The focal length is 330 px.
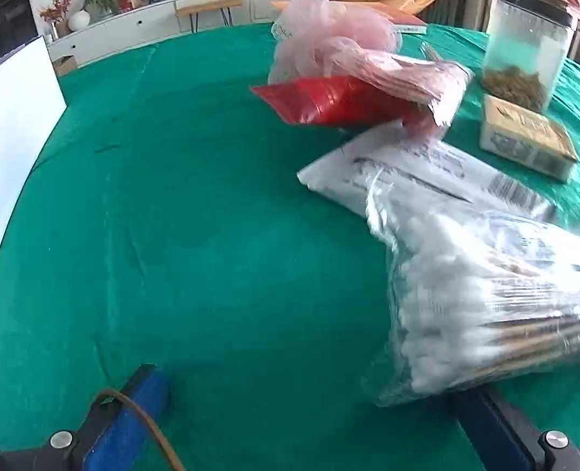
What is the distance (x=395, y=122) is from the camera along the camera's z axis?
18.8cm

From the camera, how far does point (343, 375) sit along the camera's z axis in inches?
4.31

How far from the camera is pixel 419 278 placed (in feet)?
0.304

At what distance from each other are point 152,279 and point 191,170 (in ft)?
0.256

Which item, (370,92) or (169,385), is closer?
(169,385)

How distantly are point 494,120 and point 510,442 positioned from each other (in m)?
0.197

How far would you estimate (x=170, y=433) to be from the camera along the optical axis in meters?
0.097

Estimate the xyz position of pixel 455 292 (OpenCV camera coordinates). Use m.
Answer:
(0.047, 0.015, 0.085)

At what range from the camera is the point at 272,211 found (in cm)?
16.5

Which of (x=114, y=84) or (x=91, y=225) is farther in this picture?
(x=114, y=84)

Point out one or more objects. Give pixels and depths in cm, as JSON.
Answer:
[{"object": "white mailer", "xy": [410, 165], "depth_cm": 15.6}]

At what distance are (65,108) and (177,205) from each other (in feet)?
0.887

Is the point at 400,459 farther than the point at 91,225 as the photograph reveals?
No

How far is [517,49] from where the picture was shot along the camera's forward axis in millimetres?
219

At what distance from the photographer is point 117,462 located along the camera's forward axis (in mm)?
65

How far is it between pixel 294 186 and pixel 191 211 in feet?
0.182

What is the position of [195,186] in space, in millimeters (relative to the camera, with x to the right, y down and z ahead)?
(-53, -28, 182)

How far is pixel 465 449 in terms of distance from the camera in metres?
0.086
